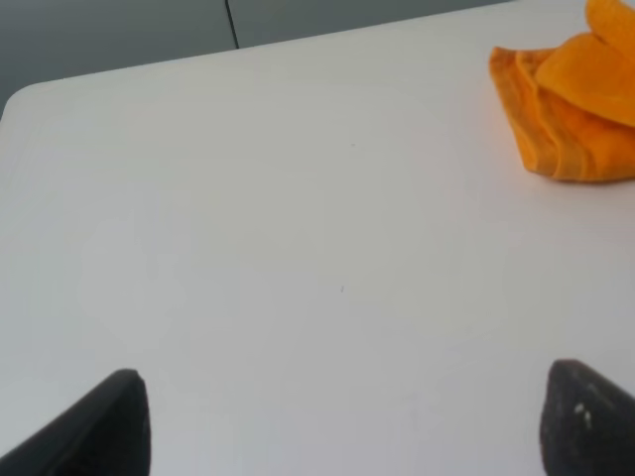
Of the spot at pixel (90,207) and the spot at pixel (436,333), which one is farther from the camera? spot at pixel (90,207)
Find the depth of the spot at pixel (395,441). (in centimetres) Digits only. 38.1
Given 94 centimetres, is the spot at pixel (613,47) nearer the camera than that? Yep.
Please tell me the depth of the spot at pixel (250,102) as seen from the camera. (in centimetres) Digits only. 60.9
